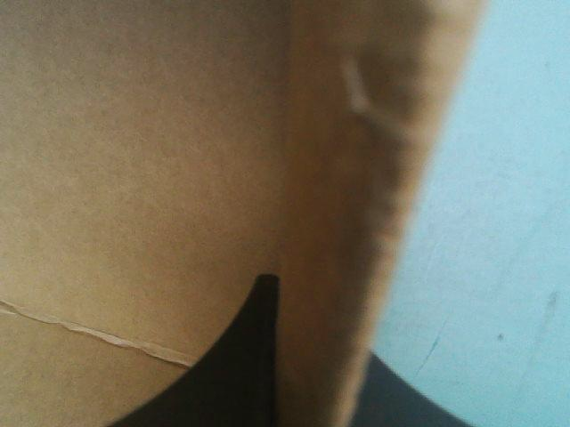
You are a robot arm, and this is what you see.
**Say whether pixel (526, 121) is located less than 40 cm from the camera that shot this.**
yes

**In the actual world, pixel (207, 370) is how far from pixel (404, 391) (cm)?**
3.2 cm

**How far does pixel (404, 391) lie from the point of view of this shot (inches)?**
2.7 in

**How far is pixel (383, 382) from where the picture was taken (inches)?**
3.0 in

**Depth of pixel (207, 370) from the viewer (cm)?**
7.6 cm

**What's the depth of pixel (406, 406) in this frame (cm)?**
6.5 cm

